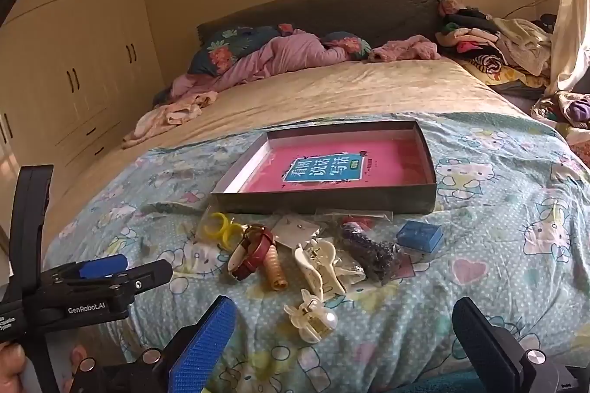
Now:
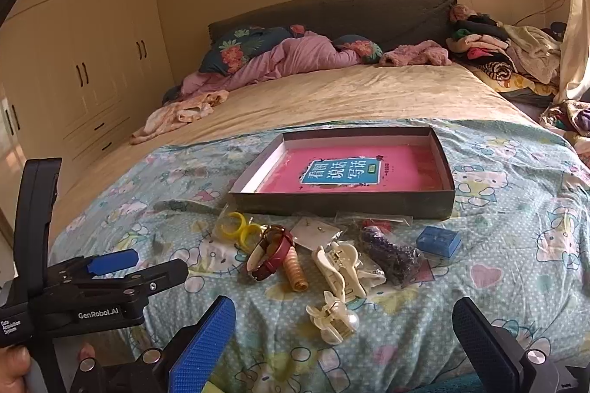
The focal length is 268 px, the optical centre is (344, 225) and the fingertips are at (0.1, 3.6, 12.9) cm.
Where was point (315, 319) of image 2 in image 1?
[292, 318]
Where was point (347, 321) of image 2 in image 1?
[324, 319]
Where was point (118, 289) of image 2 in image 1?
[105, 285]
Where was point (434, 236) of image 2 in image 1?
[415, 231]
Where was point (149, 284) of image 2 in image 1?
[135, 283]
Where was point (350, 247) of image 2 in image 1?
[329, 244]
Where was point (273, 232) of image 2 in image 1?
[253, 232]
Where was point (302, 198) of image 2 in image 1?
[283, 196]
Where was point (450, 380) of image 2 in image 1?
[432, 379]
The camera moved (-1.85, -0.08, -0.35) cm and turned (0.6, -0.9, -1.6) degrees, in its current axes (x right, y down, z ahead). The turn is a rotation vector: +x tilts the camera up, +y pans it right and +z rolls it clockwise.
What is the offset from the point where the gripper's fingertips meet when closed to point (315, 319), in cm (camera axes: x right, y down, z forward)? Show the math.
Match in image 1: (292, 318)
Lens distortion: too large to triangulate
Estimated depth ≈ 22.3 cm
Right of the camera ≈ -2.5 cm
Down from the camera ≈ 8.2 cm
From the fingertips = (right, down, depth) - fingertips = (-2.5, 8.2, 22.3) - (0.1, 3.6, 12.9) = (-2.6, 4.6, 9.4) cm
Is that point where the fingertips would close? no
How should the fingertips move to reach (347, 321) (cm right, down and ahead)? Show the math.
Match in image 1: (324, 319)
Lens distortion: small
Corrected for the turn = (324, 319) rotated by (-0.6, 0.9, 1.6) degrees = (325, 322)
Disparity in x = 325 - 347 = -22 px
Pixels from centre = 325 - 344 = -19 px
Depth = (focal length * move right - pixels from centre * move ahead) / disparity = (268 * (-1.85) - (-19) * (-0.35)) / (-22) = (-495.8 - 6.65) / (-22) = -502.45 / (-22) = 22.8 cm
Right of the camera ≈ 0.3 cm
Down from the camera ≈ 8.5 cm
From the fingertips = (right, down, depth) - fingertips = (0.3, 8.5, 22.8) - (0.1, 3.6, 12.9) = (0.2, 4.9, 9.9) cm
Is that point where the fingertips would close? no
